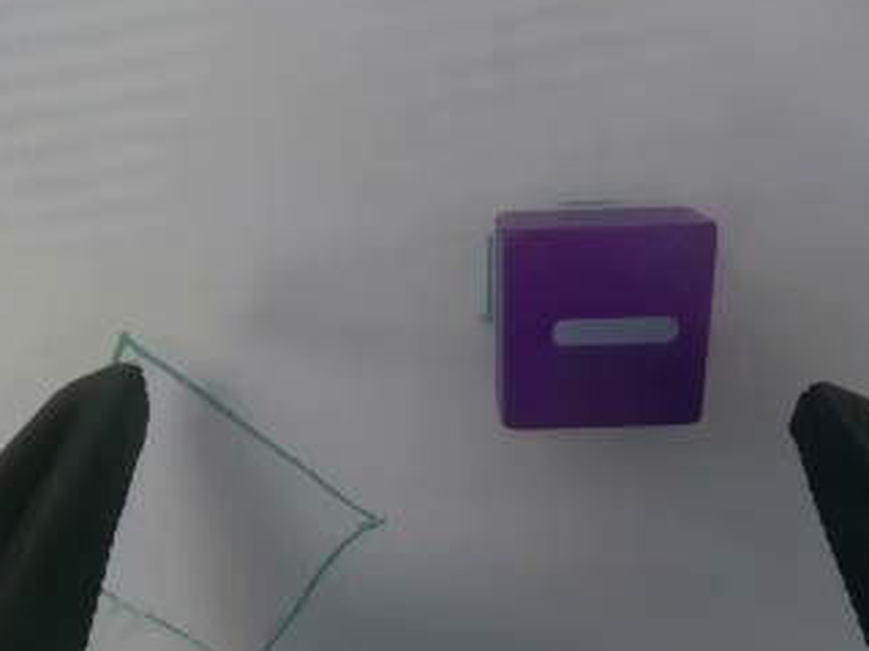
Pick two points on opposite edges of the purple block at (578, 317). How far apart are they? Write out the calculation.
Physical span ≈ 3.0 cm
Edges: (497, 317), (709, 317)
Span in pixels = 709 - 497 = 212 px
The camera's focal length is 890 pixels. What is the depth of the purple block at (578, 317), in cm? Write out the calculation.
Depth = focal length × physical span / span in pixels = 890 × 3.0 / 212 = 12.6 cm
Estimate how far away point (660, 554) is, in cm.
15.7
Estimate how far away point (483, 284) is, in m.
0.139
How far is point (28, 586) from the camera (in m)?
0.086
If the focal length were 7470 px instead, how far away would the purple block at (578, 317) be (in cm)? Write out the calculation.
Depth = focal length × physical span / span in pixels = 7470 × 3.0 / 212 = 105.7 cm
